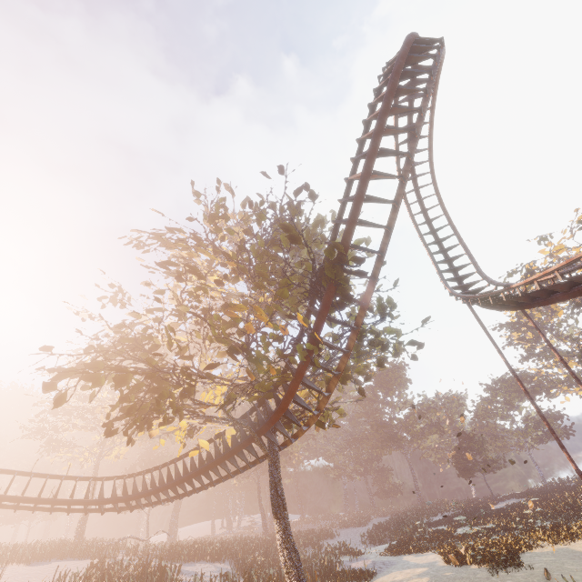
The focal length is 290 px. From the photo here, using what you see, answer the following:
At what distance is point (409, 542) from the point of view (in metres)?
25.9

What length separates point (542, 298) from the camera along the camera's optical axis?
11836 mm

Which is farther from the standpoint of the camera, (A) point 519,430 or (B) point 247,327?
(A) point 519,430

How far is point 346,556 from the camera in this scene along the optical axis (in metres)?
27.4

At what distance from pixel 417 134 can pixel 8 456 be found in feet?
262

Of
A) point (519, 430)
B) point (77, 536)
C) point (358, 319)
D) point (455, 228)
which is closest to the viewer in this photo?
point (358, 319)

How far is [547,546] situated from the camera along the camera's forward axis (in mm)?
17734

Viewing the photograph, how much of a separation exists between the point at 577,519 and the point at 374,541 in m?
22.5

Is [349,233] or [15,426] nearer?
[349,233]

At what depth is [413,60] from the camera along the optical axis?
11.4 metres

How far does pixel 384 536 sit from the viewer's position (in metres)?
33.7

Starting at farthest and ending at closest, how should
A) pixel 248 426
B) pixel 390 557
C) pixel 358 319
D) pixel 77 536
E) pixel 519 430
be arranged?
pixel 519 430 > pixel 77 536 > pixel 390 557 > pixel 248 426 > pixel 358 319

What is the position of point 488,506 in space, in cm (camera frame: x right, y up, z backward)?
(2487, -2716, -3659)

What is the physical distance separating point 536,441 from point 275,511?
64268mm

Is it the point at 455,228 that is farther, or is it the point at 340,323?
the point at 455,228

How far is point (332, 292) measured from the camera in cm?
1022

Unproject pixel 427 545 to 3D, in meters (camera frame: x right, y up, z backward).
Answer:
(11.35, -21.07, -24.12)

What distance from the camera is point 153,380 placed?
34.9 feet

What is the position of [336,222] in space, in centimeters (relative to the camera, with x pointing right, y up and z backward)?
(172, 262, -1112)

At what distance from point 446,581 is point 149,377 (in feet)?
62.8

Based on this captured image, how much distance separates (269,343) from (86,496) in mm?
20480

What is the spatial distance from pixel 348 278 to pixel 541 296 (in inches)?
326

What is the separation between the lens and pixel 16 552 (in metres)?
26.8
